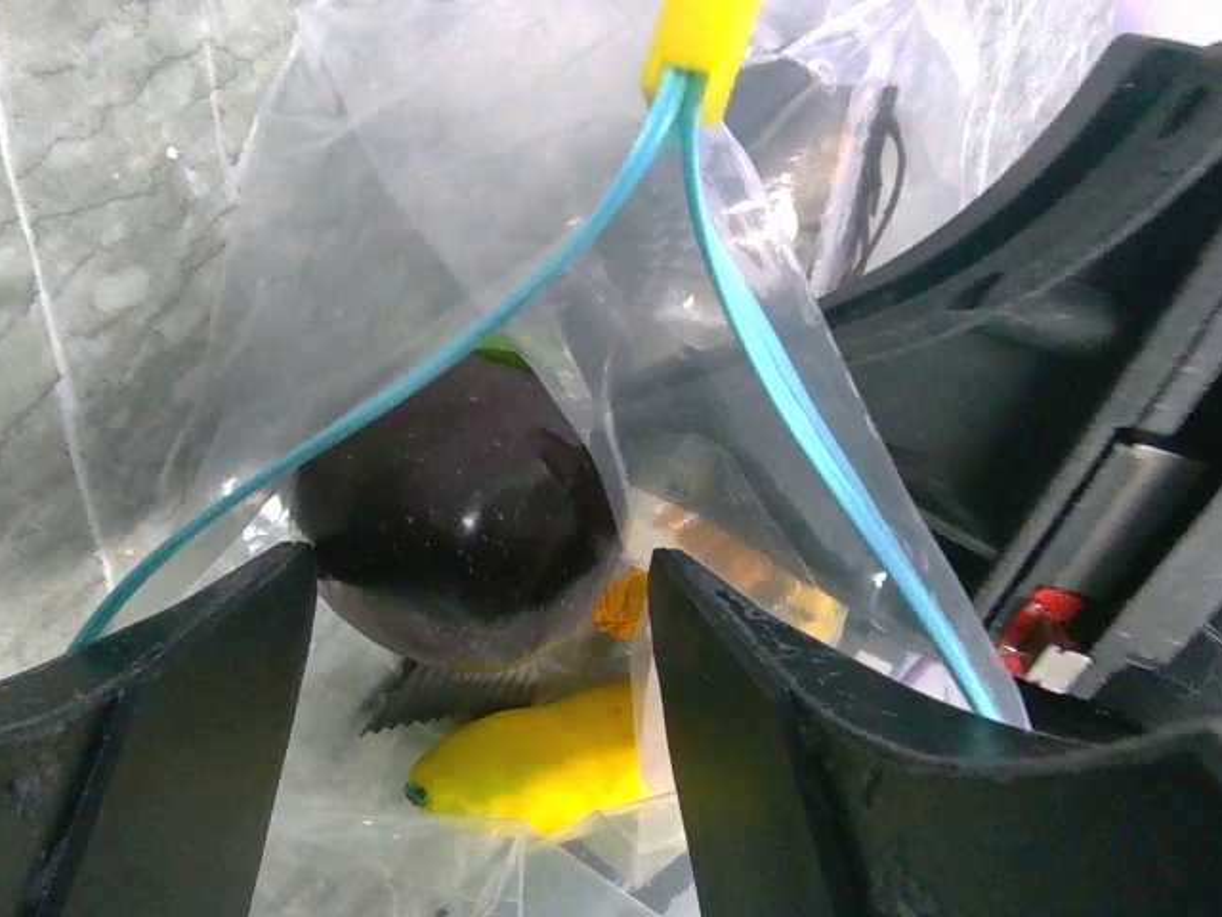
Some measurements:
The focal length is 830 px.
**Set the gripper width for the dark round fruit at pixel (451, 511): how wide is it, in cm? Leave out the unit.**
5.4

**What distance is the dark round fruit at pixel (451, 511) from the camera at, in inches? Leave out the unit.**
5.4

